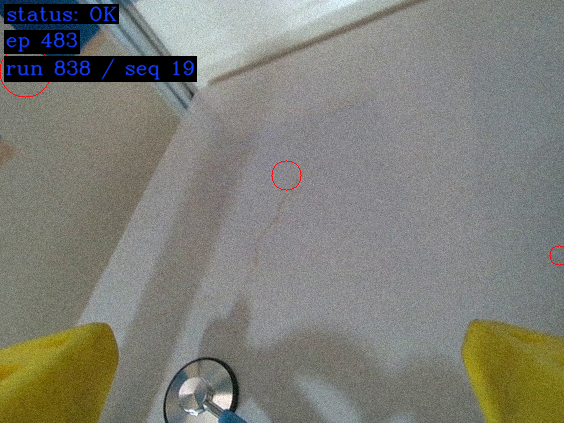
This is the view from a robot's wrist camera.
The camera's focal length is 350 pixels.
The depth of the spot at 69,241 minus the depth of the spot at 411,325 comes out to 197 mm.
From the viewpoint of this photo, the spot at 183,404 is 198 mm away.
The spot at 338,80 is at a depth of 355 mm.
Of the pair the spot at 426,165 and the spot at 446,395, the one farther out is the spot at 426,165.
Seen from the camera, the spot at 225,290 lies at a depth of 259 mm.
